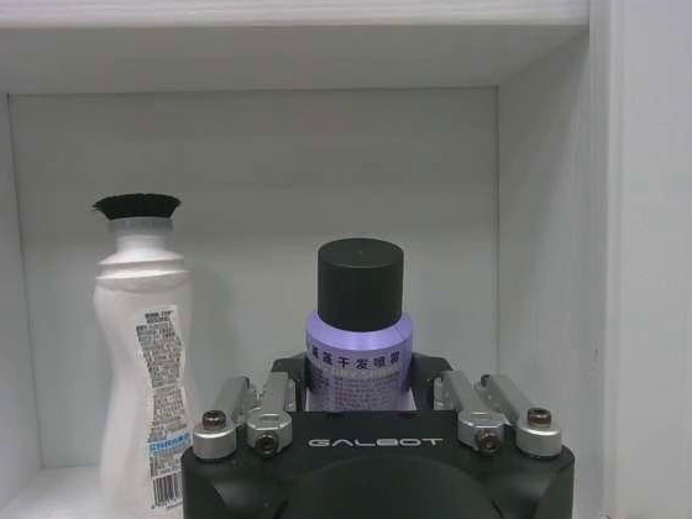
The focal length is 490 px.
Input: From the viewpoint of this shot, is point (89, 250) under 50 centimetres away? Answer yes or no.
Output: yes
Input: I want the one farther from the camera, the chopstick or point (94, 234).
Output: chopstick not visible
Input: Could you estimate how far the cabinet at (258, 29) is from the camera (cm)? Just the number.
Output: 17.1
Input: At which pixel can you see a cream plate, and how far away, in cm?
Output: not in the image
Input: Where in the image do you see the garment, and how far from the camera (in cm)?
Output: no garment visible
